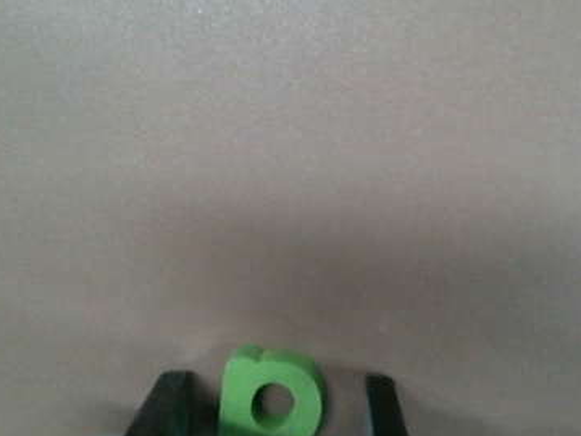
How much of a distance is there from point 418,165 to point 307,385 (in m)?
0.059

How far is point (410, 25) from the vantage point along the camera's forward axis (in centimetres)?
14.2

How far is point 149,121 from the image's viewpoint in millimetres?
150

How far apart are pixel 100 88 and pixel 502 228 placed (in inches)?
4.02

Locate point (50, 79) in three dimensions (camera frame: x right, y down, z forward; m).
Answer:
(-0.057, -0.033, 0.150)

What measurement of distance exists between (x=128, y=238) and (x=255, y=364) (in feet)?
0.143

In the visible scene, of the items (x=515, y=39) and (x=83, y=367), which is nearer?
(x=515, y=39)

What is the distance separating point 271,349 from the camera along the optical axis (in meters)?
0.157

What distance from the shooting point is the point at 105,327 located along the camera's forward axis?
0.525ft

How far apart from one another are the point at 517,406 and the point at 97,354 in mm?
106

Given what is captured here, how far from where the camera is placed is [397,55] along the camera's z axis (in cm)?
14.4

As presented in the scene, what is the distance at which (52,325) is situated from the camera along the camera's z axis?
0.528 ft

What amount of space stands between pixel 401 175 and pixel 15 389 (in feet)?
0.367

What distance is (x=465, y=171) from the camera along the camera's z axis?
14.7 cm

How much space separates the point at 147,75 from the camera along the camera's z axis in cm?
14.8

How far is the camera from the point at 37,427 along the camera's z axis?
16.6cm

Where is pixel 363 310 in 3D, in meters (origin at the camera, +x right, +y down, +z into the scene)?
(0.018, 0.023, 0.155)

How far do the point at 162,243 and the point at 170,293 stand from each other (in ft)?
0.042

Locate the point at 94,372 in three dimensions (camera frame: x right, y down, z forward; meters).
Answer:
(-0.050, 0.039, 0.162)
